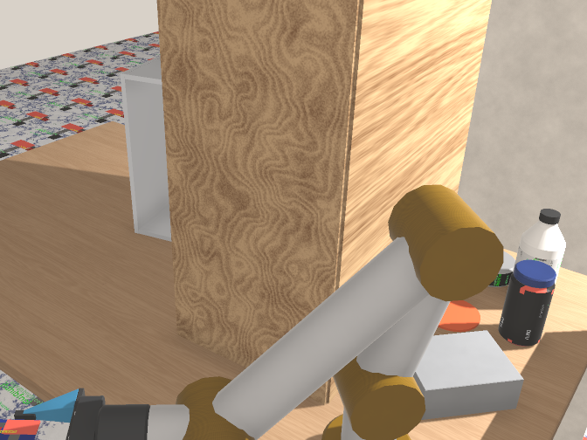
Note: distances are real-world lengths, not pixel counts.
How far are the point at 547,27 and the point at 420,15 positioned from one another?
640 mm

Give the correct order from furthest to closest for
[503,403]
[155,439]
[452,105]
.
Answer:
1. [452,105]
2. [503,403]
3. [155,439]

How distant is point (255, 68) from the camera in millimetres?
727

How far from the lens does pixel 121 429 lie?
2.173 feet

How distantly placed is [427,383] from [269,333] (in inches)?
8.54

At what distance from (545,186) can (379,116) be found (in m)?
0.798

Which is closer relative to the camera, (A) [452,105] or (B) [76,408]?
(B) [76,408]

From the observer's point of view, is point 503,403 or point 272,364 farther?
point 503,403

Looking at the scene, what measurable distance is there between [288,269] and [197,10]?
1.079ft

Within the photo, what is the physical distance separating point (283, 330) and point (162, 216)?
1.760 ft

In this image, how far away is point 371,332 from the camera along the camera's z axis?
65.2 cm

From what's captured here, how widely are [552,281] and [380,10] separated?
1.662 ft

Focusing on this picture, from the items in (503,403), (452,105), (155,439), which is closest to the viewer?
(155,439)

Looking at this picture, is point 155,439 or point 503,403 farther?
point 503,403

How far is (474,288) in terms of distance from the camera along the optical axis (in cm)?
64.4

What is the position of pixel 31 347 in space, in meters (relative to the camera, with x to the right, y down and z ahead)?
(-0.393, 0.193, 0.960)

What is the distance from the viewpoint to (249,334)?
912mm

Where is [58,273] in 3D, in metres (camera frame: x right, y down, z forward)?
(-0.418, 0.095, 1.136)

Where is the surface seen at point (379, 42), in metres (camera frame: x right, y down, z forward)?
(0.091, -0.188, 0.696)

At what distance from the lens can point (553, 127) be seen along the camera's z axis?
1363 mm

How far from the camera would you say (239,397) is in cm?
66.9

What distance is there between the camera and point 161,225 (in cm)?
128.3

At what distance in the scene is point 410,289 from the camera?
64.2 cm
